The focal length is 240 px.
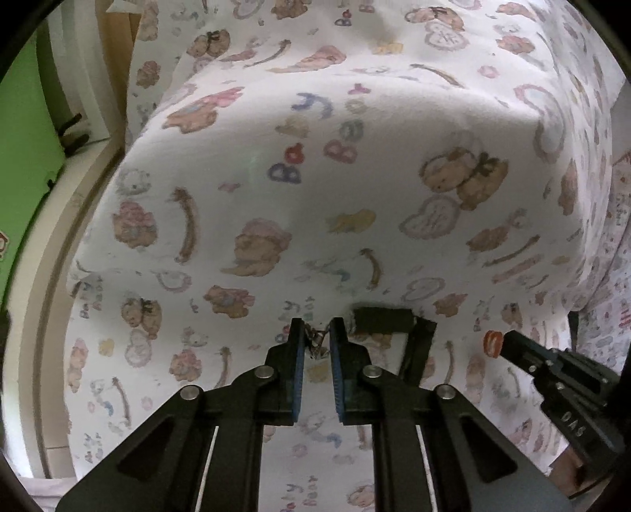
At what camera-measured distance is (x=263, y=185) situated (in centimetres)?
7.4

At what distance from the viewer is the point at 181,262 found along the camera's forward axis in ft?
0.333

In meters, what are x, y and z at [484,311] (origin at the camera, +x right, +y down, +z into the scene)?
(0.159, 0.046, 0.181)

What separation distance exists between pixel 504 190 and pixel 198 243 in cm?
12.8

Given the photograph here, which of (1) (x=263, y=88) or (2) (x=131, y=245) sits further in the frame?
(2) (x=131, y=245)

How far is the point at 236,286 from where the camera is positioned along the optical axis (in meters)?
0.140

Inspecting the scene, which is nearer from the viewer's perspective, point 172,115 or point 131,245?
point 172,115

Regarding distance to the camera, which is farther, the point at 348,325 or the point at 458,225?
the point at 348,325

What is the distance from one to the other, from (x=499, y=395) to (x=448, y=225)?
184mm

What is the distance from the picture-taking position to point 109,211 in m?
0.075

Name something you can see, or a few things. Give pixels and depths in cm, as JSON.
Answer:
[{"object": "flat black strip", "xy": [418, 347], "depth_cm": 15.8}, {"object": "dark cylinder", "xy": [384, 320], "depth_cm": 16.0}, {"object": "teddy-bear print cloth", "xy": [355, 189], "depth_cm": 7.6}]

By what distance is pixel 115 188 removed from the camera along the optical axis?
7.0cm

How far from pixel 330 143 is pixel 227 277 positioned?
9.1 centimetres

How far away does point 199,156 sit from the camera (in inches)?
2.56

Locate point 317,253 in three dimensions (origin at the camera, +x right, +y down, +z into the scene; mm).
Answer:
(2, -4, 111)

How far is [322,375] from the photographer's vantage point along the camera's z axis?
5.79 inches

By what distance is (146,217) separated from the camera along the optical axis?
8.0 cm

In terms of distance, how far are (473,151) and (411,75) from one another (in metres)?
0.041
